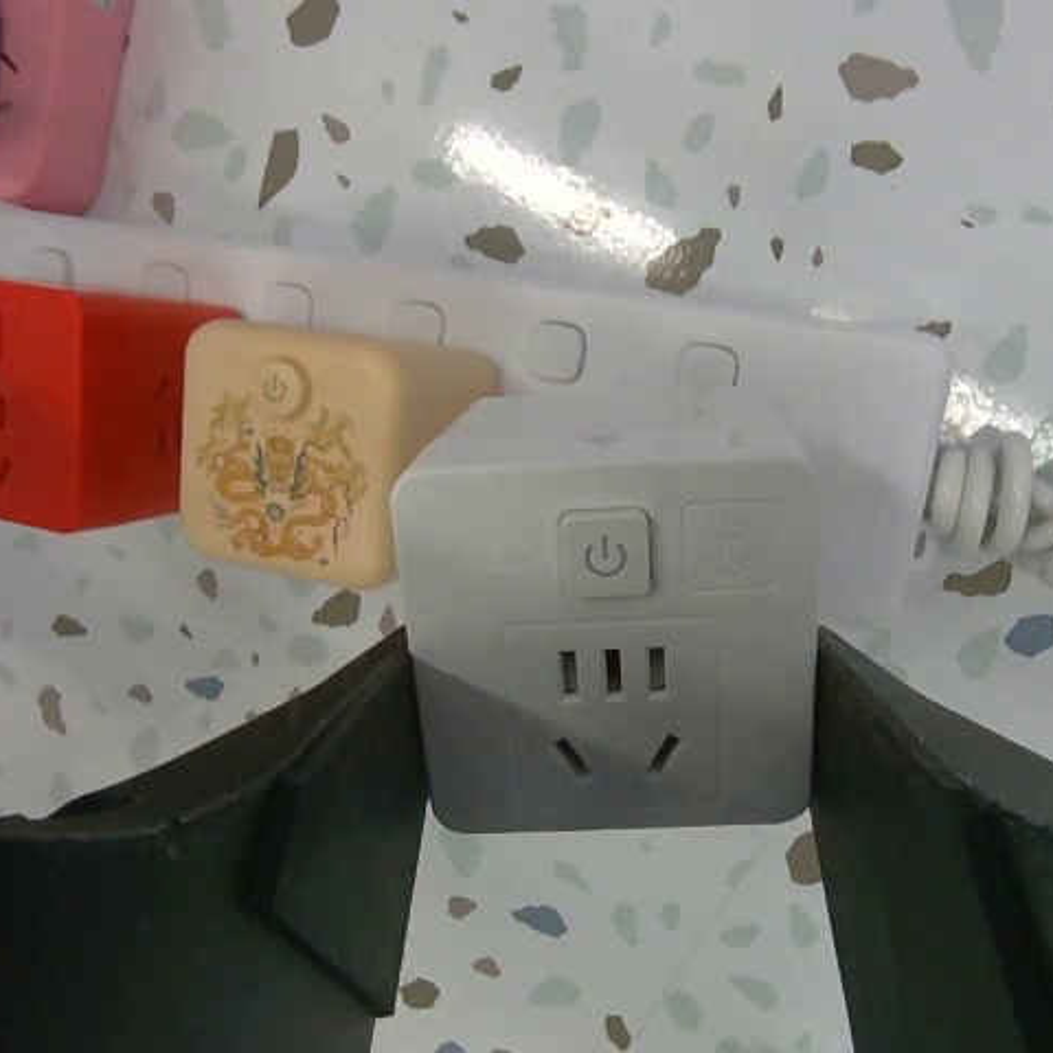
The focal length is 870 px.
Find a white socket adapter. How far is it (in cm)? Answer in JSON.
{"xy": [606, 553], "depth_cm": 11.7}
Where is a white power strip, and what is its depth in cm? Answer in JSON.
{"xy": [856, 393], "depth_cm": 21.9}
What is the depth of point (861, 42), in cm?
23.3
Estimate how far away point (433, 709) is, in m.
0.125
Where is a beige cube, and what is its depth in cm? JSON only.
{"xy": [306, 417], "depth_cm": 19.0}
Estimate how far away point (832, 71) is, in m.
0.236
